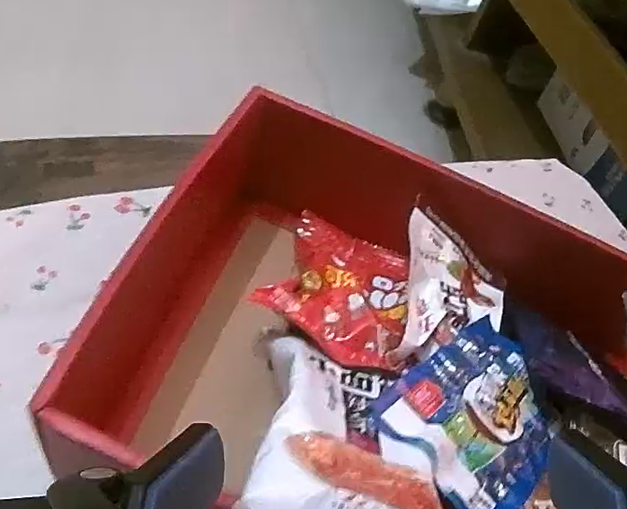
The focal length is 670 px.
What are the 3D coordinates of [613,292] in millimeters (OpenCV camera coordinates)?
(151, 18, 317)

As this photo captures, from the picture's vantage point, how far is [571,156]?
2.381 ft

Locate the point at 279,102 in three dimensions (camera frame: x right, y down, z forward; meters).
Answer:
(-0.016, -0.070, 0.308)

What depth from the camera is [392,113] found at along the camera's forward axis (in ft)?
3.101

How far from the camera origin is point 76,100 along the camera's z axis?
2.684 ft

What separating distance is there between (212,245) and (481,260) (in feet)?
0.438

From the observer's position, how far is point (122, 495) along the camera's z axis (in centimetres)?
10.1

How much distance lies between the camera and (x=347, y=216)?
1.121ft

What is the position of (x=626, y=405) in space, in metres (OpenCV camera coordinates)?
(0.132, 0.064, 0.258)

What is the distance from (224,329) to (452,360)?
0.340 ft

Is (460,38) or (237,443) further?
(460,38)

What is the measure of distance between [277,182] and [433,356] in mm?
129

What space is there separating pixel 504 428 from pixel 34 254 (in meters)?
0.225

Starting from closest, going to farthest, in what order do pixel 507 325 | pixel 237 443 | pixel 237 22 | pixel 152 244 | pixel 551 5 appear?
pixel 152 244 → pixel 237 443 → pixel 507 325 → pixel 551 5 → pixel 237 22

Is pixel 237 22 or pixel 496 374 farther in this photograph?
pixel 237 22

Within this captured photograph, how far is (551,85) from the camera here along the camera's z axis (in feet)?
2.542

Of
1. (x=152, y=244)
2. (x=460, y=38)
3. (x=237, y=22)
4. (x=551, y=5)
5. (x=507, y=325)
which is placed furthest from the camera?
(x=237, y=22)

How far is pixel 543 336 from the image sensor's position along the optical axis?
0.278 m

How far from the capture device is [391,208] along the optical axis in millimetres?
329

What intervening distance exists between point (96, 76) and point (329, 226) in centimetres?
63.6

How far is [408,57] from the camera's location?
106.4 centimetres

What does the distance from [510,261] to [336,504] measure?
0.184 meters

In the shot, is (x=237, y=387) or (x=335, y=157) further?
(x=335, y=157)
